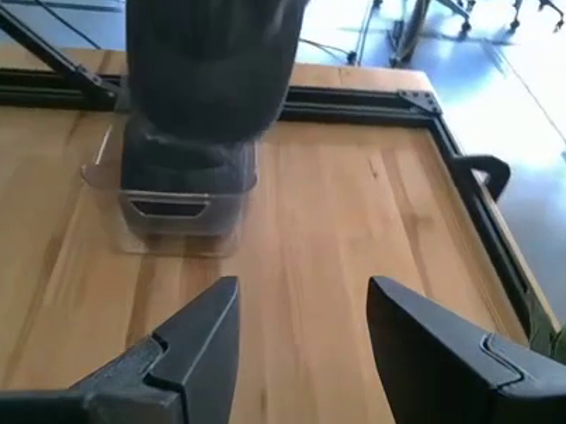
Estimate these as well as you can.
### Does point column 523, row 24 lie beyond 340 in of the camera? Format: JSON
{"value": false}

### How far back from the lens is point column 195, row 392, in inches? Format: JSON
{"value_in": 2.5}

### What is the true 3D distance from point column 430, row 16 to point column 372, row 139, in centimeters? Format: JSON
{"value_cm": 315.3}

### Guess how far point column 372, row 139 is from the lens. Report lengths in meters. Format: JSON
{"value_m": 0.699}

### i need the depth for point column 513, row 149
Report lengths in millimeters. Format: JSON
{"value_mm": 2336}

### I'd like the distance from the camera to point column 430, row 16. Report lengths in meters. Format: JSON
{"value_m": 3.393}

